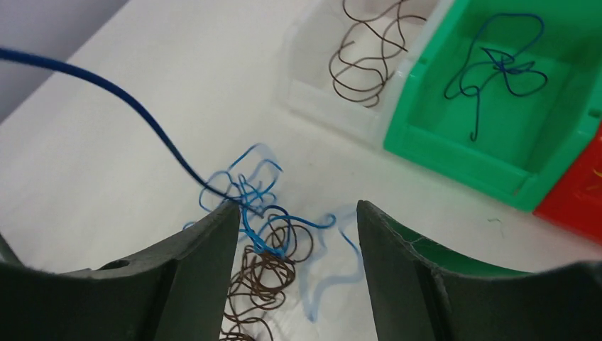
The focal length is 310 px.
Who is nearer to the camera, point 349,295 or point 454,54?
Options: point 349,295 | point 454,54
point 349,295
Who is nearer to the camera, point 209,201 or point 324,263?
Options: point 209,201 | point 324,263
point 324,263
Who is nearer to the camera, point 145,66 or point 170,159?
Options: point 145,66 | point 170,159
point 170,159
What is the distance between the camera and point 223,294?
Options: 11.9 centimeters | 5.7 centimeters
11.9 centimeters
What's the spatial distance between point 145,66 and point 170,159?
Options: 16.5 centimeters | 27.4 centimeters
16.5 centimeters
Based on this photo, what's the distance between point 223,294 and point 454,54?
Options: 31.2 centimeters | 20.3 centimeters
31.2 centimeters
